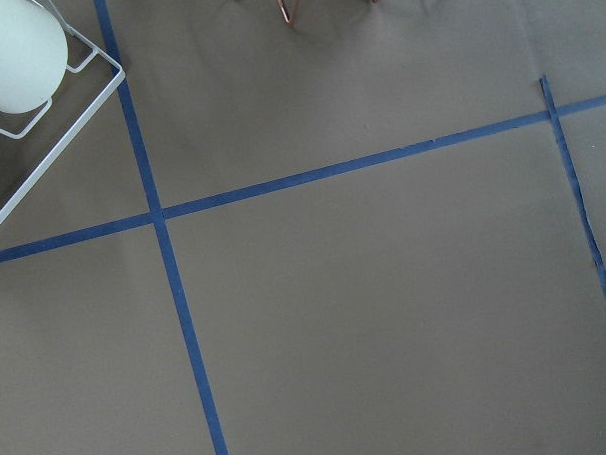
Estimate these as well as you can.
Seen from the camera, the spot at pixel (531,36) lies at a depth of 0.476 m.
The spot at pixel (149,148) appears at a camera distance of 0.408 m.
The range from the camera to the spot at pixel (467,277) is 0.447 m.
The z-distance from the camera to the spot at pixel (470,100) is 0.460 m.
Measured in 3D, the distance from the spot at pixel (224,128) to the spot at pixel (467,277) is 0.269 m.
